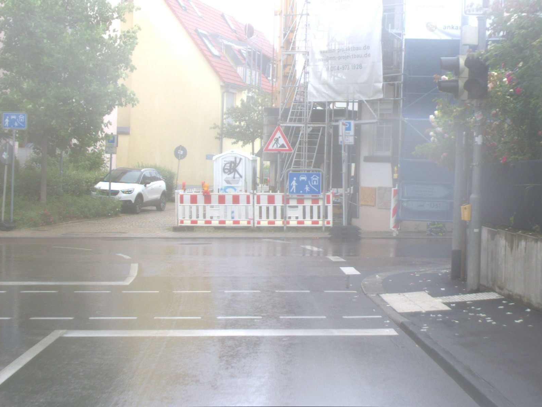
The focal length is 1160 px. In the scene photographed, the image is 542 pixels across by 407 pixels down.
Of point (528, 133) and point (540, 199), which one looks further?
point (528, 133)

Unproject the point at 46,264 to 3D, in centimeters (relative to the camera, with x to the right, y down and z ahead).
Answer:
(-727, 195, 3767)

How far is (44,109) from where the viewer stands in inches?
1369

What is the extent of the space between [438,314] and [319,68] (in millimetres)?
20102

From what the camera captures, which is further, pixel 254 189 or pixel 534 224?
pixel 254 189

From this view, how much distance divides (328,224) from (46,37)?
10.8 metres

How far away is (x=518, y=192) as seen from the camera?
14.2m

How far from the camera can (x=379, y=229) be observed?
32024mm

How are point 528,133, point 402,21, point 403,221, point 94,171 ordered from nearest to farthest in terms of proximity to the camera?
point 528,133 → point 403,221 → point 402,21 → point 94,171

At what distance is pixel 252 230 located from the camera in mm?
31956

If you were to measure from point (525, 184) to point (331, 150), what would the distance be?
73.7 feet

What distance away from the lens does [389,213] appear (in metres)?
31.6

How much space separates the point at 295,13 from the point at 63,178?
31.3 ft

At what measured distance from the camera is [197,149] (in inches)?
2267

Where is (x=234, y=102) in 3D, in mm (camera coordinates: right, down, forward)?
(-1823, -4995, 57753)

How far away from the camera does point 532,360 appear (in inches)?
365

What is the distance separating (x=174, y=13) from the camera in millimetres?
57722

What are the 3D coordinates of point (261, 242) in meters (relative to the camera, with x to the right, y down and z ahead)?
(-0.26, 1.05, 31.67)

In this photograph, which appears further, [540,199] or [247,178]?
[247,178]

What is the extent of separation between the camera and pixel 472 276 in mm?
15985

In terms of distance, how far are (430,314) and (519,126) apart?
4.37 m

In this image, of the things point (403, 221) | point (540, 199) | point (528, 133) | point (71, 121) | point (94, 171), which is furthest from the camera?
point (94, 171)

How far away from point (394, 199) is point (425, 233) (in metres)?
1.44
